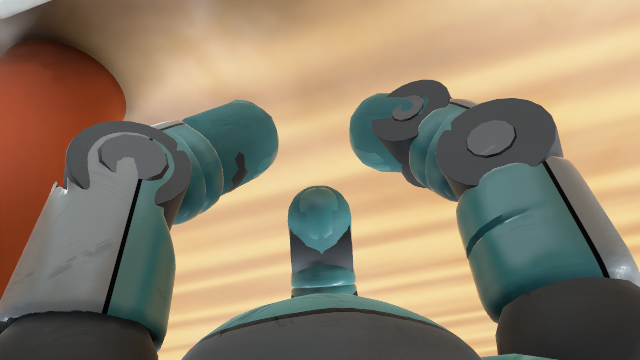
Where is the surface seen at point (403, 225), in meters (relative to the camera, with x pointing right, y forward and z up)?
(0.052, 0.245, -0.029)

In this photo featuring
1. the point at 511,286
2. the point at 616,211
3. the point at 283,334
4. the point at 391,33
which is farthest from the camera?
the point at 616,211

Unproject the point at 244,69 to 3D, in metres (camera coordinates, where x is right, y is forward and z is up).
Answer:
(-0.031, 0.163, 0.046)

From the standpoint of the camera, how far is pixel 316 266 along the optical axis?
5.18 inches

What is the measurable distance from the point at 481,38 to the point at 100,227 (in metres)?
0.153

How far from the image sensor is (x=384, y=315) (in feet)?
0.114

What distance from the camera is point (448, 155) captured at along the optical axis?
82mm

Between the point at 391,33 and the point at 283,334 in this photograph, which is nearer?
the point at 283,334

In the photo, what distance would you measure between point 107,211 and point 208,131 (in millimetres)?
34

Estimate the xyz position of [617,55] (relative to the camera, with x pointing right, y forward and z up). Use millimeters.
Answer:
(127, 167, 53)

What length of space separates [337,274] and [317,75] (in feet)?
0.277

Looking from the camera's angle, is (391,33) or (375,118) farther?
(391,33)

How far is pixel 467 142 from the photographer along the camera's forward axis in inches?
3.17

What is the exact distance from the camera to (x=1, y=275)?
0.324 feet

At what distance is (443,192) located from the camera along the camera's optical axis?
0.091 metres

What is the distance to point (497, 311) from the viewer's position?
0.215ft

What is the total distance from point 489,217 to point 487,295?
0.013 m

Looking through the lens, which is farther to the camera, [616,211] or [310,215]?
[616,211]

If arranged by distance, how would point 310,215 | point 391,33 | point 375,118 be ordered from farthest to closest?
point 391,33 → point 310,215 → point 375,118

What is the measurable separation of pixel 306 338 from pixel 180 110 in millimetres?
163

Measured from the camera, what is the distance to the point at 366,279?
11.45 inches

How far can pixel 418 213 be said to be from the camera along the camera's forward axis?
0.237m

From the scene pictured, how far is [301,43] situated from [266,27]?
1.5 centimetres
